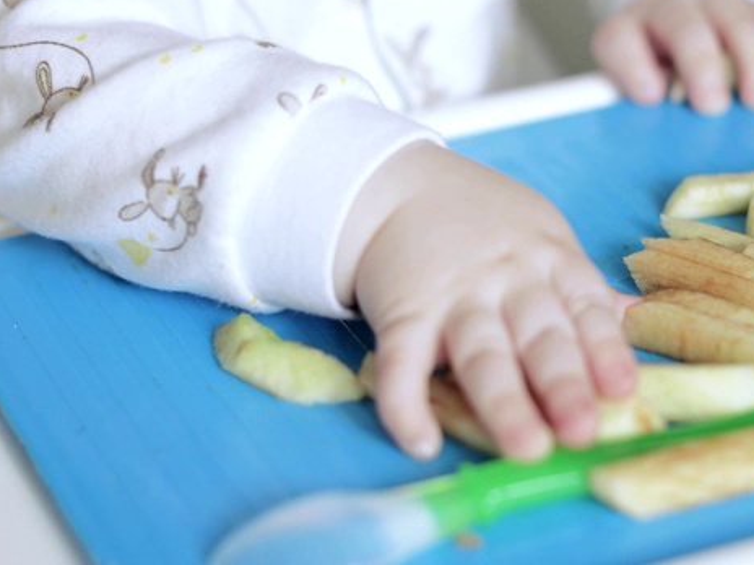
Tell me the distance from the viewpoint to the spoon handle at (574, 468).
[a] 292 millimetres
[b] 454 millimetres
[b] 454 millimetres
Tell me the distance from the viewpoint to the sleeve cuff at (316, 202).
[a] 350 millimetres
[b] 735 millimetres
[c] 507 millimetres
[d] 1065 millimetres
[c] 507 millimetres
